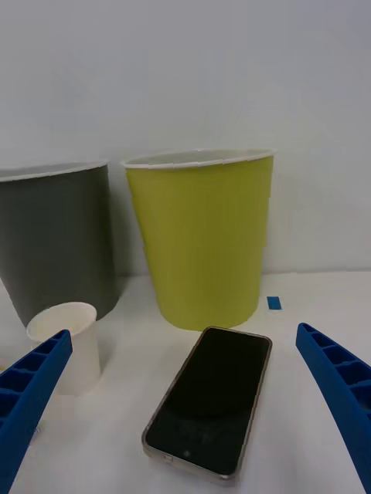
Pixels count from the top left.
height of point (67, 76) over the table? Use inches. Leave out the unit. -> 14.2
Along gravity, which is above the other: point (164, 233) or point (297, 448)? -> point (164, 233)
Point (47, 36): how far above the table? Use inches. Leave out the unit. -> 16.4
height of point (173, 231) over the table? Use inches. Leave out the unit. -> 6.0
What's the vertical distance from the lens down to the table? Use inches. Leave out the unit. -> 10.3
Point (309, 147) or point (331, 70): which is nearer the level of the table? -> point (309, 147)
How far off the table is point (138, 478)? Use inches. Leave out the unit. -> 0.0
